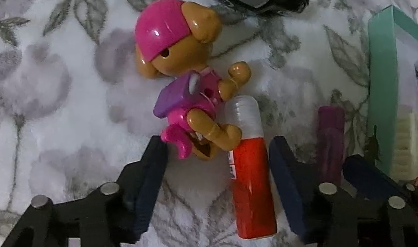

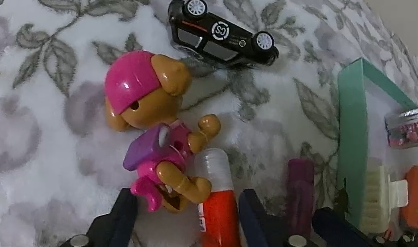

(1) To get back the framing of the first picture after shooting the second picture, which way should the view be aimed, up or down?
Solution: down
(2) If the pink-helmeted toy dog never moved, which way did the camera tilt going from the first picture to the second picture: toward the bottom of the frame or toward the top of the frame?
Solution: toward the top of the frame
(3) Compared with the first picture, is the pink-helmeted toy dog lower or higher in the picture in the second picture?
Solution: lower
